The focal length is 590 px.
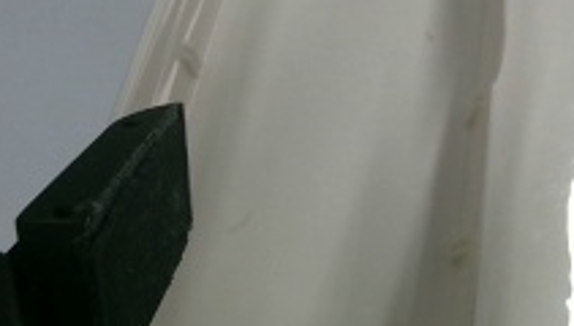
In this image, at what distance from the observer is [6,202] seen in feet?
0.935

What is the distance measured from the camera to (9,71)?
12.05 inches

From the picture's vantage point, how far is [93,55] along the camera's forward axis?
306mm

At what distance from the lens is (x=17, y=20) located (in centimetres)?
31.6

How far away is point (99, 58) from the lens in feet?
1.000
